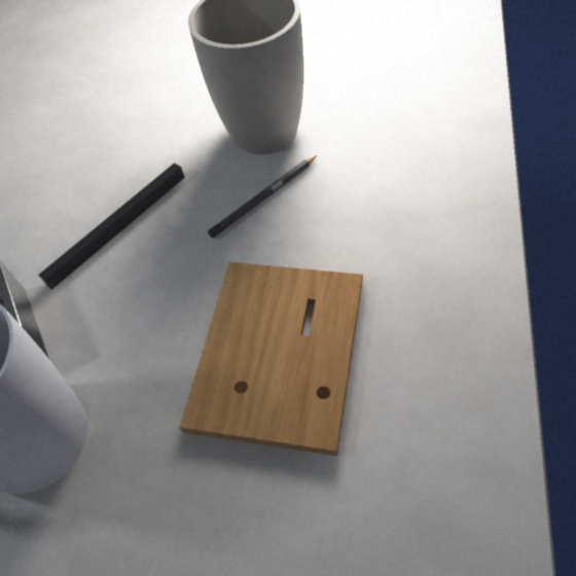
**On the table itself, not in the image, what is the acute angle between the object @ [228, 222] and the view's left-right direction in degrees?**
42

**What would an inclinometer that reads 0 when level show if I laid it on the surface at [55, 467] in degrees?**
84

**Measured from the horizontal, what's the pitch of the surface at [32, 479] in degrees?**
85

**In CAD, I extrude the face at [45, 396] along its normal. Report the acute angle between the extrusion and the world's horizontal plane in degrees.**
2

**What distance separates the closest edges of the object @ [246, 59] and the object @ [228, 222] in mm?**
29

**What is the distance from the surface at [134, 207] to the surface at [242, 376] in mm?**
207

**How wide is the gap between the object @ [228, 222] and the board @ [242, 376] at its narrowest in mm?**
37

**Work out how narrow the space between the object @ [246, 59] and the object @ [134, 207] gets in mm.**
58

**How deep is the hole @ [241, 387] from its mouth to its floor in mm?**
5

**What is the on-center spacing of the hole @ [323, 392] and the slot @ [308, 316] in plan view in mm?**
66

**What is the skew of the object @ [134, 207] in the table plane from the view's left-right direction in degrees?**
49

